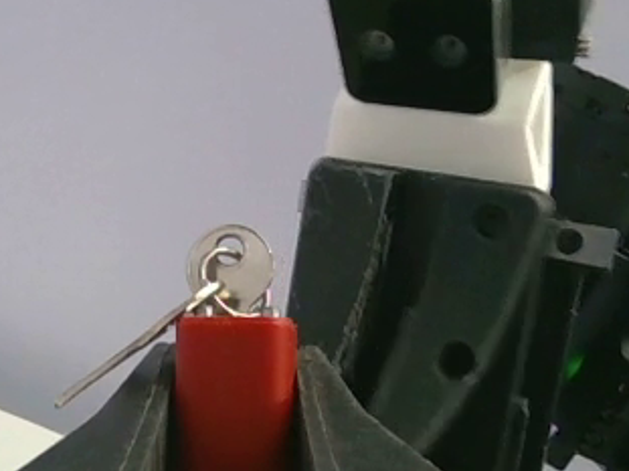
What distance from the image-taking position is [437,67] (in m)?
0.197

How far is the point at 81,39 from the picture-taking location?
60.6 centimetres

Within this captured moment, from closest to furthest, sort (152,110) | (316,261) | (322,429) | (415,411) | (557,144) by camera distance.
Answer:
1. (322,429)
2. (415,411)
3. (316,261)
4. (557,144)
5. (152,110)

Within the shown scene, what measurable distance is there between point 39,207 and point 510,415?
20.90 inches

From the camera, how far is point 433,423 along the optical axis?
0.165m

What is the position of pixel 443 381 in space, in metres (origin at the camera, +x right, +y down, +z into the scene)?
(0.027, 0.031, 0.168)

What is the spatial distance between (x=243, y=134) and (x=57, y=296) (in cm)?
21.1

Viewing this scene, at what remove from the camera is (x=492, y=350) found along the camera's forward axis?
6.79 inches

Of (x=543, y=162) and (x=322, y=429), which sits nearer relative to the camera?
(x=322, y=429)

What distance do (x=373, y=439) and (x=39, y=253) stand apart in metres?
0.596

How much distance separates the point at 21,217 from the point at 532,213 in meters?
0.547

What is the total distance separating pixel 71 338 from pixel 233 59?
0.272 m

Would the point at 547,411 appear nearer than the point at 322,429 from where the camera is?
No

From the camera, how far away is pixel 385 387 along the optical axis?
0.559ft

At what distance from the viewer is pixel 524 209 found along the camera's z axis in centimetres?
17.7

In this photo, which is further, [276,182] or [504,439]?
[276,182]

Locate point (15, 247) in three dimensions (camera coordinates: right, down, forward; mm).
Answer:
(-252, 10, 644)

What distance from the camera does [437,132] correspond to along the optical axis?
206 mm

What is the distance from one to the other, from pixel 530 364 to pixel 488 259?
0.131 ft

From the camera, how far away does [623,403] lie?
0.256 m

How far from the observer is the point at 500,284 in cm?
17.3

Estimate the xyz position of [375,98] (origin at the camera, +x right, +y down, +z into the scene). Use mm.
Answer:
(16, -36, 211)

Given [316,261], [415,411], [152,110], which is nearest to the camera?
[415,411]
